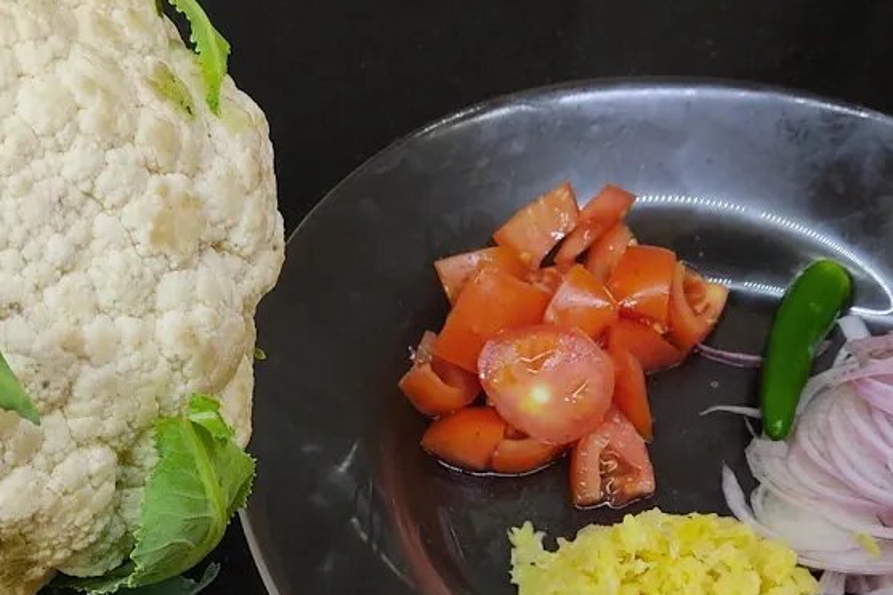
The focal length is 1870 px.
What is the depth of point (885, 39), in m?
0.58
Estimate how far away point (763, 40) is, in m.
0.58
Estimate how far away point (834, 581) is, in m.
0.44
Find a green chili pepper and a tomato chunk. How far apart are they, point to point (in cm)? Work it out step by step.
Green chili pepper: pixel (799, 340), depth ~ 47.4 cm
Tomato chunk: pixel (549, 382), depth ~ 44.5 cm
Difference across the image ~ 6.7 cm
Depth difference = 47.4 - 44.5 = 2.9 cm
Total distance = sqrt(difference across the image**2 + depth difference**2) = sqrt(6.7**2 + 2.9**2) = 7.3 cm
